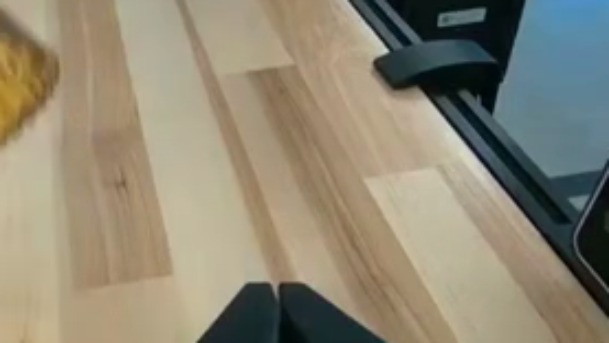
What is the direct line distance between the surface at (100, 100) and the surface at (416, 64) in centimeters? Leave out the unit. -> 17.9
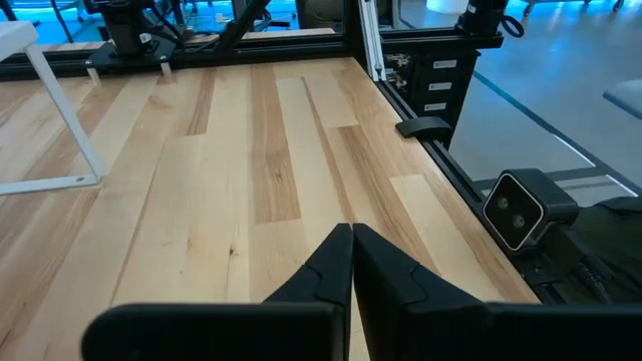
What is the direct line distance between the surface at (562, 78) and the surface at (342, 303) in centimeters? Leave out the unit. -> 378.0
